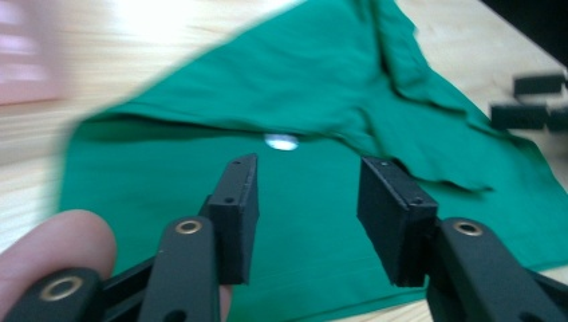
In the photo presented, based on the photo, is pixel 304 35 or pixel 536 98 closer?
pixel 304 35

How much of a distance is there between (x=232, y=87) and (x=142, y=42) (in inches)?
2.84

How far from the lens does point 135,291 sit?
0.063 metres

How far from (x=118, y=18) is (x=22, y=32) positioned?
10.2 cm

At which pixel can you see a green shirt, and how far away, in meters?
(322, 101), 0.219 meters

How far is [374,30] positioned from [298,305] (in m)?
0.273

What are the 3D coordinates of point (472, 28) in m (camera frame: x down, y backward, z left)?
(-0.189, -0.414, -0.273)

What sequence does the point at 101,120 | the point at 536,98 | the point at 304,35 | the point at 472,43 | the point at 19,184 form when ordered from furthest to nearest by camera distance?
the point at 472,43 > the point at 536,98 > the point at 304,35 > the point at 101,120 > the point at 19,184

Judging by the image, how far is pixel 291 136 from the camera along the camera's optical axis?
19.1 cm

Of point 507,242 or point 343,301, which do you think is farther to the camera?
point 507,242

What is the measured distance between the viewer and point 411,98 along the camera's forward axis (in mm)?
258

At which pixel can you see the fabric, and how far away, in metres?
(281, 141), 0.187 metres

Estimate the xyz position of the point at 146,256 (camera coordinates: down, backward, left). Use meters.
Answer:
(0.042, -0.124, 0.059)

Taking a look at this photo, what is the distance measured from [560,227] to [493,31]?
1.136 feet

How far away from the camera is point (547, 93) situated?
301 mm

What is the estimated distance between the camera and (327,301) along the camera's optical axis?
137 millimetres

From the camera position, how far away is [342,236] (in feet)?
0.522

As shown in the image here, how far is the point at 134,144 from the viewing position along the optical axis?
156 mm

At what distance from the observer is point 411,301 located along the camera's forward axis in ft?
0.490
